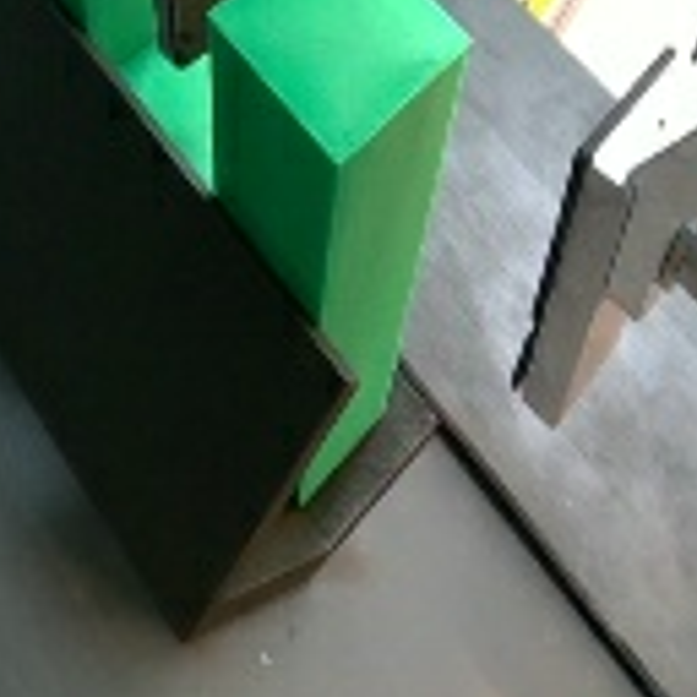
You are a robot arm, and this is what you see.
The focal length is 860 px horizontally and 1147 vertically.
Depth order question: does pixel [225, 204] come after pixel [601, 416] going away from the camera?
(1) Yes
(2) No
2
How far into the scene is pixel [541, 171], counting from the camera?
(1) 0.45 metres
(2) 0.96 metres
1
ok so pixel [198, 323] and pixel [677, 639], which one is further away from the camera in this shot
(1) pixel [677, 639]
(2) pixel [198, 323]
1
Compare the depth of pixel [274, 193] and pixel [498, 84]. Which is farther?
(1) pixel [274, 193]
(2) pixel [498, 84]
2
